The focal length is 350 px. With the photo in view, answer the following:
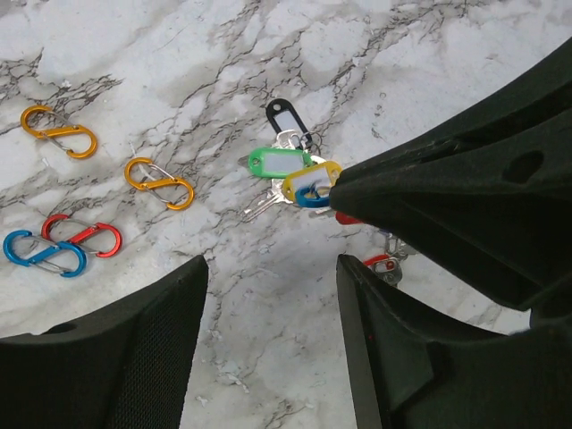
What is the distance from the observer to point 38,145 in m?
0.24

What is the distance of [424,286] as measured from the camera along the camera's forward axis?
0.897ft

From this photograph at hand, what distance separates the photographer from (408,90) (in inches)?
11.83

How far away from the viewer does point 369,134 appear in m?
0.29

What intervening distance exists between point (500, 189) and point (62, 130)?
0.26m

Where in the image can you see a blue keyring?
[313,201]

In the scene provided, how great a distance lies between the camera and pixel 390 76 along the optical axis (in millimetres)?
300

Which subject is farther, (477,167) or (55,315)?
(55,315)

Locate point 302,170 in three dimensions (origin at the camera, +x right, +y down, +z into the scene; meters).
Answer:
(0.010, -0.037, 0.263)

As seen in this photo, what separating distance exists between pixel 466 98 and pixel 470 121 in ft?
0.81

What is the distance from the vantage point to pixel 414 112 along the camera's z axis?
29.8cm

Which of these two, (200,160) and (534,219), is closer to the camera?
(534,219)

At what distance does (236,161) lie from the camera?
26.2 centimetres

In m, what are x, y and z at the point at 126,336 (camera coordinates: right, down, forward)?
(-0.034, 0.024, 0.072)

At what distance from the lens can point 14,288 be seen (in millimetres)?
222

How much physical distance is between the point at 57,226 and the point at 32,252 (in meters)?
0.02

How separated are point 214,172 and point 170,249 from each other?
0.06 m

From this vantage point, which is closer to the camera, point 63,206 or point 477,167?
point 477,167

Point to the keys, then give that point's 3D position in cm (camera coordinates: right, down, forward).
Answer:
(288,142), at (-0.1, -5.9, 26.8)
